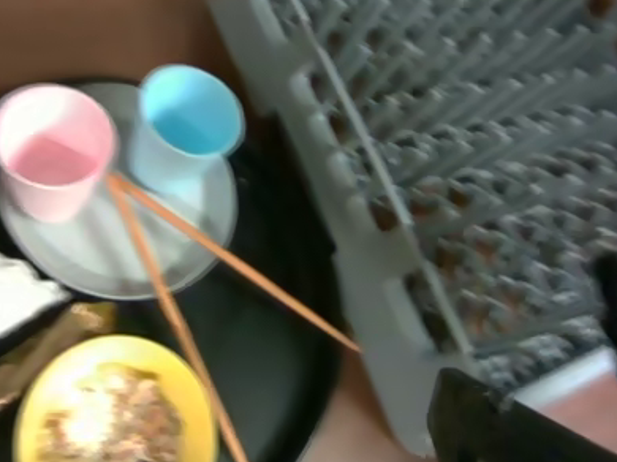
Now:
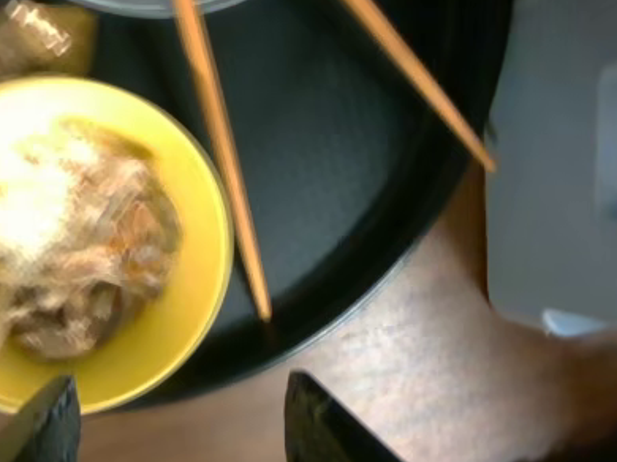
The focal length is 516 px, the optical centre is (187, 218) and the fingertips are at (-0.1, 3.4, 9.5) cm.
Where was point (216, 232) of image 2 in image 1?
[204, 418]
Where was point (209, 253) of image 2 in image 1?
[202, 433]
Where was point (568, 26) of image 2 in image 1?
[361, 266]
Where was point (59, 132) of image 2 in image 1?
[101, 372]
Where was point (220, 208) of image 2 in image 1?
[204, 401]
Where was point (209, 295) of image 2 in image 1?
[205, 461]
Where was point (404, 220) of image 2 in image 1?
[318, 395]
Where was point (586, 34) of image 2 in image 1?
[370, 268]
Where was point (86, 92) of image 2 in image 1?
[121, 343]
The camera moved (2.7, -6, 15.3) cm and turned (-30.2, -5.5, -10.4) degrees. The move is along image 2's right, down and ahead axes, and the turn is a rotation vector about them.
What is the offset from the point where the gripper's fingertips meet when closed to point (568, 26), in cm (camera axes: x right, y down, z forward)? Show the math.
In image 1: (361, 266)
Lens distortion: small
Corrected for the turn = (361, 266) rotated by (30.2, 5.5, 10.4) degrees = (450, 18)
Disparity in x = 450 - 568 = -118 px
Pixels from centre = 450 - 187 = 263 px
Depth = (focal length × move right - pixels from centre × move ahead) / disparity = (516 × 2.7 - 263 × 15.3) / (-118) = (1393.2 - 4023.9) / (-118) = -2630.7 / (-118) = 22.3 cm
Right of the camera ≈ 16.8 cm
Down from the camera ≈ -8.4 cm
From the fingertips = (right, down, depth) - fingertips = (16.8, -8.4, 22.3) - (-0.1, 3.4, 9.5) = (16.9, -11.8, 12.8) cm
Between the fingers? no
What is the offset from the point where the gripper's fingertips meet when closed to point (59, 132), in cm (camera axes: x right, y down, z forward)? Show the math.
In image 1: (101, 372)
Lens distortion: small
Corrected for the turn = (101, 372) rotated by (30.2, 5.5, 10.4) degrees = (152, 81)
Disparity in x = 152 - 59 = 93 px
Pixels from centre = 152 - 187 = -35 px
Depth = (focal length × move right - pixels from centre × move ahead) / disparity = (516 × 2.7 - (-35) × 15.3) / 93 = (1393.2 - (-535.5)) / 93 = 1928.7 / 93 = 20.7 cm
Right of the camera = (x - centre x) × depth / focal length = (59 - 187) × 20.7 / 516 = -5.1 cm
Down from the camera = (y - centre y) × depth / focal length = (132 - 218) × 20.7 / 516 = -3.5 cm
From the fingertips = (right, down, depth) - fingertips = (-5.1, -3.5, 20.7) - (-0.1, 3.4, 9.5) = (-5.0, -6.9, 11.2) cm
Between the fingers? no
